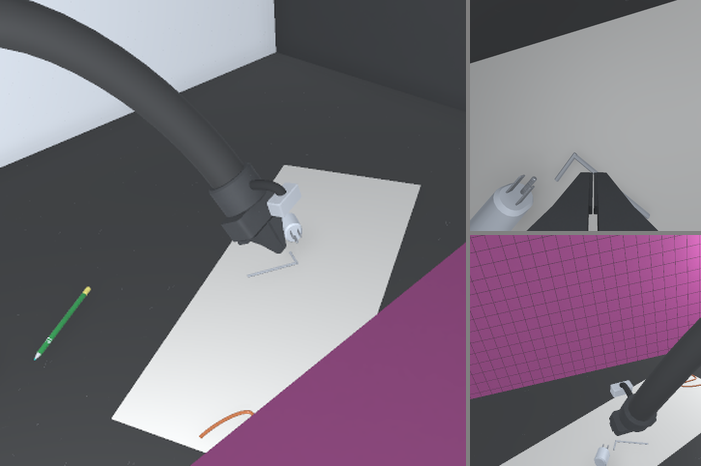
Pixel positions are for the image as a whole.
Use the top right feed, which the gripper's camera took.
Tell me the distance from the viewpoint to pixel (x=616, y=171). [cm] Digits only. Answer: 12.5
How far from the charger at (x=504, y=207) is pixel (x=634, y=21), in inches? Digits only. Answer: 8.5
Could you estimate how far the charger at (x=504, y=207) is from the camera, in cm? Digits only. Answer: 10.4
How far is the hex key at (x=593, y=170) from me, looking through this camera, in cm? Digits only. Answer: 12.6
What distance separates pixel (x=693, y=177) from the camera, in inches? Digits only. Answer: 4.3
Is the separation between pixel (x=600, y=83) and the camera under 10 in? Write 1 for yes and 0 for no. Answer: 1
